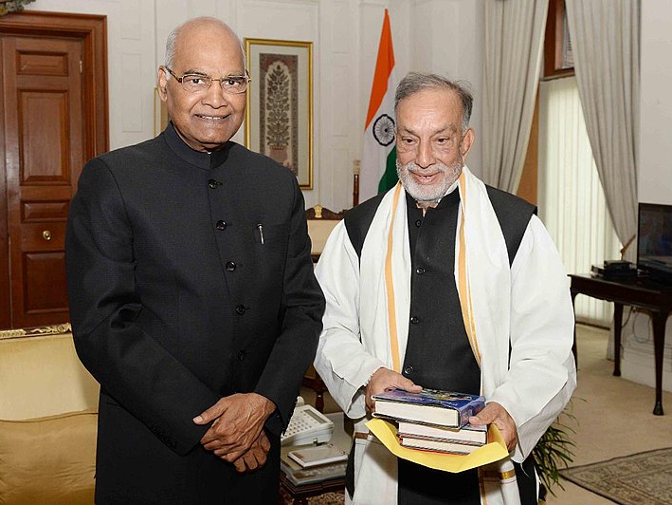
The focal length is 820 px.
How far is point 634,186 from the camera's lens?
234 inches

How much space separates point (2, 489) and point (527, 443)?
164cm

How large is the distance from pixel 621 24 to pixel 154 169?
4.97 m

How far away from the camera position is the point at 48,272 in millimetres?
6818

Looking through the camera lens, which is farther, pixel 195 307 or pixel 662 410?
pixel 662 410

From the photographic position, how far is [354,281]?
2111 millimetres

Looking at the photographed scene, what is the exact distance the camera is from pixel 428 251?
2041 millimetres

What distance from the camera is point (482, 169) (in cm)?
751

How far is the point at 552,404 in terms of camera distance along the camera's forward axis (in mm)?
1901

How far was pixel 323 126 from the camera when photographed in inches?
302

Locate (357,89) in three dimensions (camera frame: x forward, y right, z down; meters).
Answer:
(7.76, 0.21, -1.54)

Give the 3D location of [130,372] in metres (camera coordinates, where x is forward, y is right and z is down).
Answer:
(1.72, -0.43, 0.25)

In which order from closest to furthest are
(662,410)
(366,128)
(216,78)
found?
1. (216,78)
2. (662,410)
3. (366,128)

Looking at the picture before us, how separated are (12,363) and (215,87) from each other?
1.55m

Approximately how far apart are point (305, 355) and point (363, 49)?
6236 mm

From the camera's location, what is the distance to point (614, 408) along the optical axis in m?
5.21

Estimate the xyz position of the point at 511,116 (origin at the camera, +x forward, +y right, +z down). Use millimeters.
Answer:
(7026, 1513, -1174)

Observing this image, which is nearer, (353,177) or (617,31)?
(617,31)

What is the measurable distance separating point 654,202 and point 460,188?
13.2 feet

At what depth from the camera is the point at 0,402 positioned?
278 centimetres

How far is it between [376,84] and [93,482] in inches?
202

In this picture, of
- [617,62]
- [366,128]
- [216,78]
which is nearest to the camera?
[216,78]

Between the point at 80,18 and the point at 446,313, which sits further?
the point at 80,18
